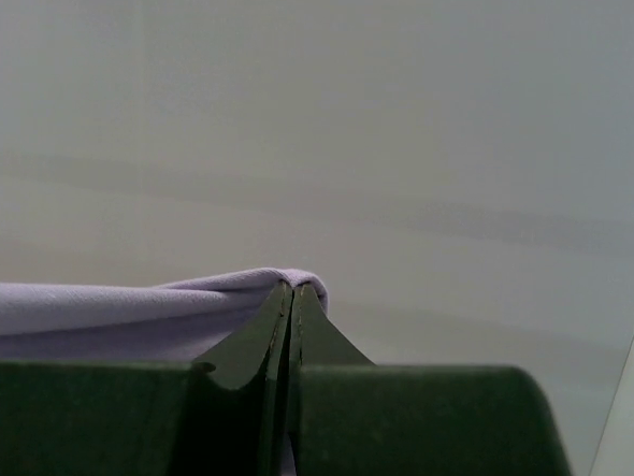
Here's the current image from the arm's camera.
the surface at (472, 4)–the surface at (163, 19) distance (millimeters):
460
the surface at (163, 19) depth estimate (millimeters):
661
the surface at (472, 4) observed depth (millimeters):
559
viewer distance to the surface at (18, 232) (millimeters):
828
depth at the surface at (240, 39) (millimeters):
641
